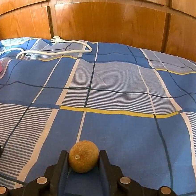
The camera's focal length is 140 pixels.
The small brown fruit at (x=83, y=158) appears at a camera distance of 10cm.
